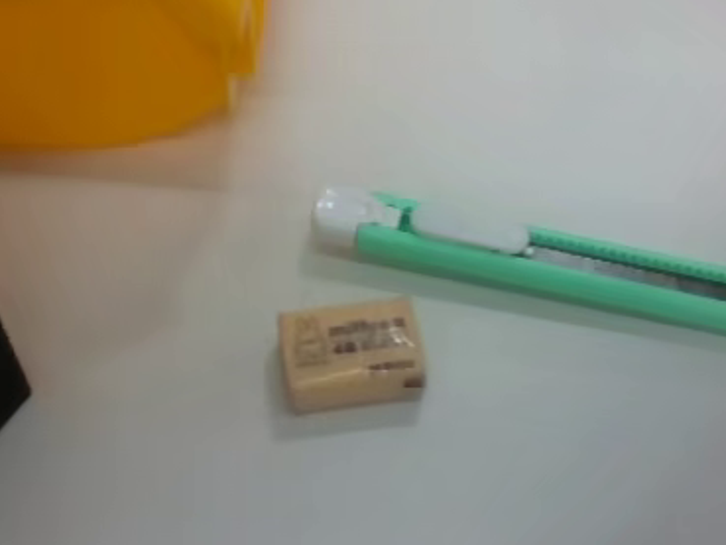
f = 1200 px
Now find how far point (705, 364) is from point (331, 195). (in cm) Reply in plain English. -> That's roughly 9.7 centimetres.
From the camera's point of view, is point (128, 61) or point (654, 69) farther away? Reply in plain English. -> The farther one is point (654, 69).
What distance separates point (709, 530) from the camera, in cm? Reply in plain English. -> Somewhere near 26.5 centimetres.
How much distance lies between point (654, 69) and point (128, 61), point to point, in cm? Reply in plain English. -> It's about 14.9 centimetres.
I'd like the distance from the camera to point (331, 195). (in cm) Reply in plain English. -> Somewhere near 30.2 centimetres.
